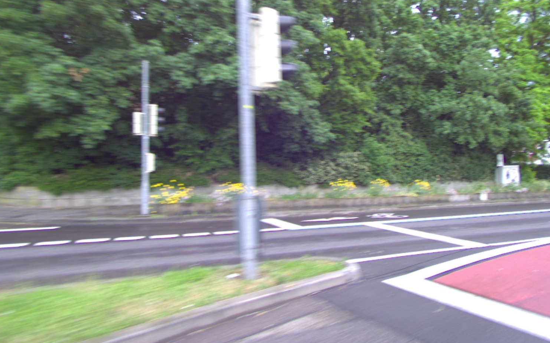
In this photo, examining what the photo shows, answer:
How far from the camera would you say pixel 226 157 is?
49.0ft

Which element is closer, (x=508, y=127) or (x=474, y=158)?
(x=508, y=127)

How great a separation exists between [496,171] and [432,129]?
7.08 meters

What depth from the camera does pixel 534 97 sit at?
21.1 metres

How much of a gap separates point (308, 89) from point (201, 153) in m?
4.95

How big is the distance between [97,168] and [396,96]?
14.6 m

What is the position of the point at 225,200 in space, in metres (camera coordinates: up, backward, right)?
(-0.83, -11.08, -1.48)

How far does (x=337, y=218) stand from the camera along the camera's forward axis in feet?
36.4

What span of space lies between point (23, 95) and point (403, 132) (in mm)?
16339

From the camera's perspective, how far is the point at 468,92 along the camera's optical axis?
1926 centimetres

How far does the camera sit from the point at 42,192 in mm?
12192

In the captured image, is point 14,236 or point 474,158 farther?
point 474,158

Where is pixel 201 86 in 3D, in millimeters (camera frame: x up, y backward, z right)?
(2680, -12048, -2408)

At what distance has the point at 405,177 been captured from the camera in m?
19.6

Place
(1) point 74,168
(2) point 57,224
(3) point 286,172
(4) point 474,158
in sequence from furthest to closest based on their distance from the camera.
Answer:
(4) point 474,158 → (3) point 286,172 → (1) point 74,168 → (2) point 57,224

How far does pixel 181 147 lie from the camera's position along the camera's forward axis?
14.3m

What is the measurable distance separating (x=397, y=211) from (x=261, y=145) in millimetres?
6769

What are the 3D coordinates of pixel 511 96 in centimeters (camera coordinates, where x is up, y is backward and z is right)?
(398, -2049, 1306)

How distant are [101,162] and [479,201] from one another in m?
15.1

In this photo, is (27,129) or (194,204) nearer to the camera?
(194,204)

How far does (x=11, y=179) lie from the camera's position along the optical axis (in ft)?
39.8

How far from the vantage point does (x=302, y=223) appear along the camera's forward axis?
9.85 meters

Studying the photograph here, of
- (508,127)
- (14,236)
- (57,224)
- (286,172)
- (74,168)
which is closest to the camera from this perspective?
(14,236)
